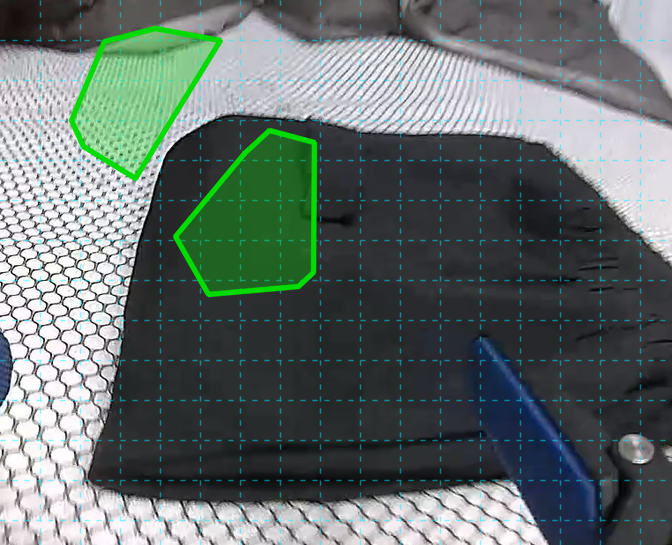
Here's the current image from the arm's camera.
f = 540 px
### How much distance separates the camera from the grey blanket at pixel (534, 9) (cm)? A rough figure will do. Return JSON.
{"estimate_cm": 88}

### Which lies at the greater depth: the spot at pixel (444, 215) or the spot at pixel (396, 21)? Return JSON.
{"estimate": "spot at pixel (396, 21)"}

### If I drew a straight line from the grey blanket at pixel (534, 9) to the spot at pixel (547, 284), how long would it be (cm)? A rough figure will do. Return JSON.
{"estimate_cm": 80}

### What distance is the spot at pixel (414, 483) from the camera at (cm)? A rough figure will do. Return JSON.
{"estimate_cm": 20}

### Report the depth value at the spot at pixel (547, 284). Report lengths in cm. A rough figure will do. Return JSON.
{"estimate_cm": 30}

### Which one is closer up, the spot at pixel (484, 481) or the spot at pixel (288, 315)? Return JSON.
{"estimate": "spot at pixel (484, 481)"}

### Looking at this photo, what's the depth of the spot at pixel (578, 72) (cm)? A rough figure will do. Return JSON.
{"estimate_cm": 71}

